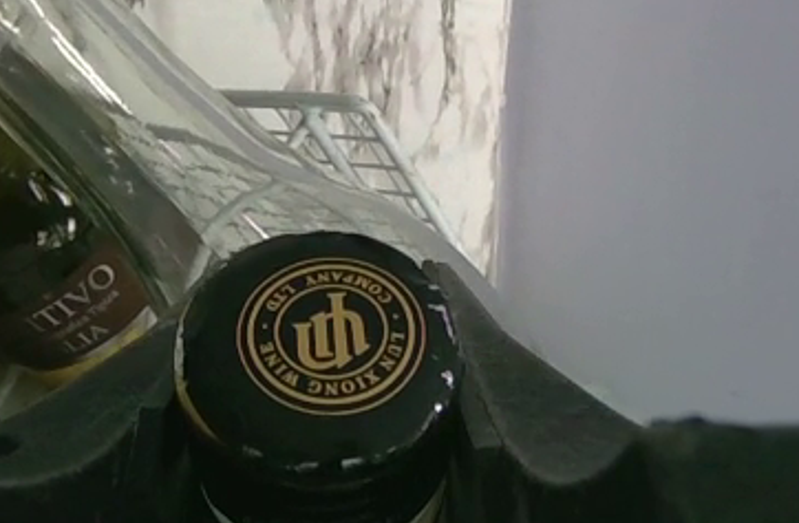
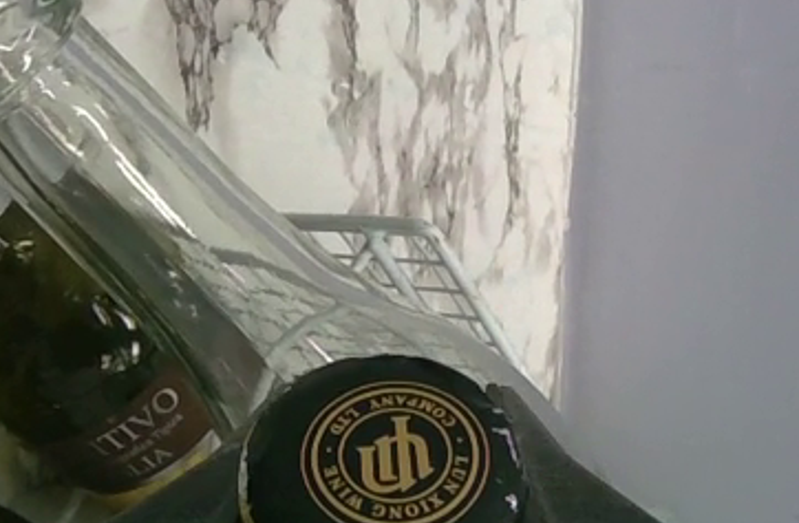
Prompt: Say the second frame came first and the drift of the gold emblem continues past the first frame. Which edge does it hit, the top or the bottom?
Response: The top

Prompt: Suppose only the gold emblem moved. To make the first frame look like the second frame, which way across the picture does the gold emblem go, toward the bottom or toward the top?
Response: Toward the bottom

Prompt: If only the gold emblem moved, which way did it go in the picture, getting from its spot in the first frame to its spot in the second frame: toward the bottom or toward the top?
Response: Toward the bottom

